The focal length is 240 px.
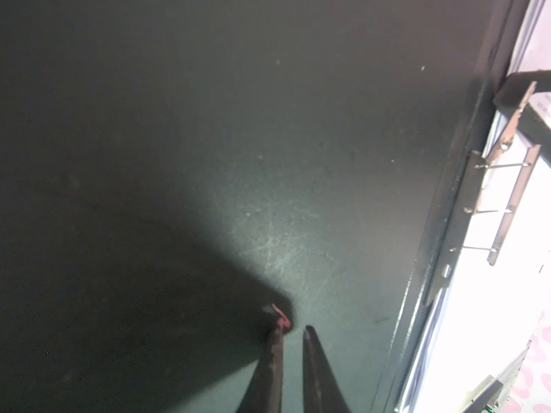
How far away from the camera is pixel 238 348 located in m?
0.084

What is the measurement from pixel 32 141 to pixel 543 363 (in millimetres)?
877

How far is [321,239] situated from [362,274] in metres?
0.034

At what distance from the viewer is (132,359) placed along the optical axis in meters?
0.069

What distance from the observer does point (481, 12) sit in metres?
0.098

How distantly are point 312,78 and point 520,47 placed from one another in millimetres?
141

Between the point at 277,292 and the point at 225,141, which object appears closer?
the point at 225,141

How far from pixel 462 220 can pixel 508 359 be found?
50.0 cm

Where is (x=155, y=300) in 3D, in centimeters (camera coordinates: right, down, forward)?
(-3.2, 2.4, 6.7)

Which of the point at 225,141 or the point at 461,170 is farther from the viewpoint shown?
the point at 461,170

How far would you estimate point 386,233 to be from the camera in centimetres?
10.7

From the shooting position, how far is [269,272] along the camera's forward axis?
8.1cm

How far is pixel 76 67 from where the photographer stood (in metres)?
0.047

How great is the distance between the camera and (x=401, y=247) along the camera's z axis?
4.61 inches

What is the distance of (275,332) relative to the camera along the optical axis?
0.088m

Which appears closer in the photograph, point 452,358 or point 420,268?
point 420,268

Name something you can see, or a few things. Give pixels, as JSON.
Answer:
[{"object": "clip", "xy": [503, 199]}]

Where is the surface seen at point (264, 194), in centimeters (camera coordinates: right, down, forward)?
(-0.3, -0.3, 7.2)
